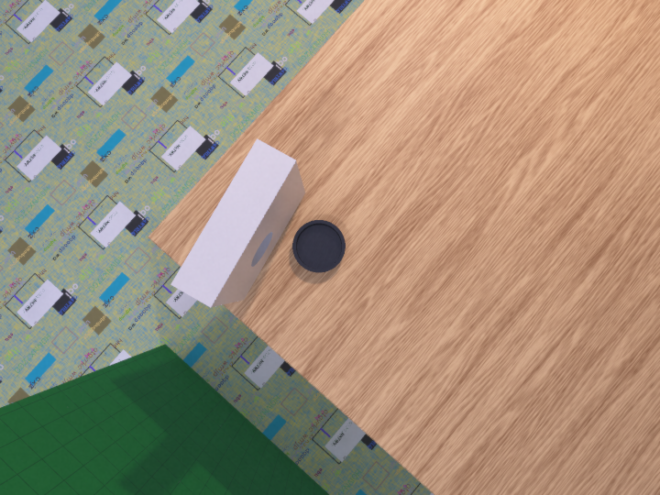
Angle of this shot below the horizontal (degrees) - 85 deg
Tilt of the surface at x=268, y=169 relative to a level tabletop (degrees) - 0 deg
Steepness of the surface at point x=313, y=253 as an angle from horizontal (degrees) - 0 deg
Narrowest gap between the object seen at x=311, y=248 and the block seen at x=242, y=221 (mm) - 20 mm
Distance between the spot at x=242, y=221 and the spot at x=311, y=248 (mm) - 169 mm
